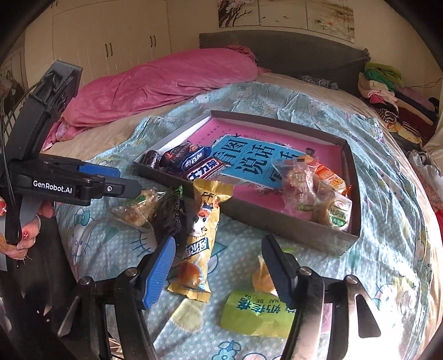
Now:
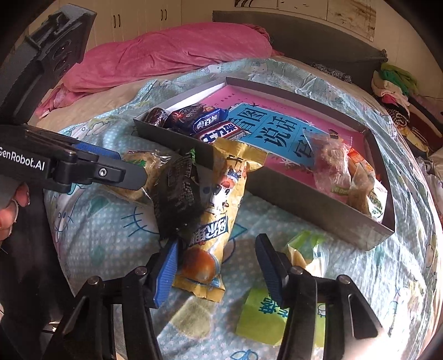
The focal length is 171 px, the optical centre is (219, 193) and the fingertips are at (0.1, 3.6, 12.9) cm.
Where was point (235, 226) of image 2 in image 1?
[216, 244]
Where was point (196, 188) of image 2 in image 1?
[184, 217]
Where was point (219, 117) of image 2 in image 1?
[203, 154]
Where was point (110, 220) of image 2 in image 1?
[121, 245]
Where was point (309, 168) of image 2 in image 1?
[281, 190]
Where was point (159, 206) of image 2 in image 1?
[158, 231]
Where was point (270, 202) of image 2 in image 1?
[247, 224]
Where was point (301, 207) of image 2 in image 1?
[271, 226]
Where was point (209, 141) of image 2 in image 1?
[194, 178]
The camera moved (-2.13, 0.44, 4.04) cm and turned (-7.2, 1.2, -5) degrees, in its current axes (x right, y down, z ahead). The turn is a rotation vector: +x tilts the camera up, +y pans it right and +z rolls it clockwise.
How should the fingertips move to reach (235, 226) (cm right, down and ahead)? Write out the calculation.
Same point in image 1: (216, 244)
Lens distortion: small
Without the rotation = (216, 244) rotated by (7.2, -1.2, 5) degrees = (209, 221)
Shift in x = 209 - 235 = -26 px
Pixels from centre = 209 - 219 = -10 px
Depth = (focal length × move right - pixels from centre × move ahead) / shift = (171 × (-2.13) - (-10) × 4.04) / (-26) = (-364.23 - (-40.4)) / (-26) = -323.83 / (-26) = 12.5 cm
Right of the camera = (x - centre x) × depth / focal length = (235 - 219) × 12.5 / 171 = 1.2 cm
Down from the camera = (y - centre y) × depth / focal length = (226 - 193) × 12.5 / 171 = 2.4 cm
Offset = (right, down, depth) - fingertips = (1.2, 2.4, 12.5) - (0.1, 3.6, 12.9) = (1.1, -1.2, -0.4) cm
Between the fingers? maybe
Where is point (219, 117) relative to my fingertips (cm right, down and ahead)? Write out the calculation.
Same point in image 1: (203, 154)
Lens distortion: small
Without the rotation = (203, 154) rotated by (7.2, -1.2, 5) degrees = (203, 129)
Shift in x = 203 - 219 = -16 px
Pixels from centre = 203 - 219 = -16 px
Depth = (focal length × move right - pixels from centre × move ahead) / shift = (171 × (-2.13) - (-16) × 4.04) / (-16) = (-364.23 - (-64.64)) / (-16) = -299.59 / (-16) = 18.7 cm
Right of the camera ≈ -0.1 cm
Down from the camera ≈ -9.1 cm
Offset = (right, down, depth) - fingertips = (-0.1, -9.1, 18.7) - (0.1, 3.6, 12.9) = (-0.2, -12.7, 5.8) cm
Between the fingers? no
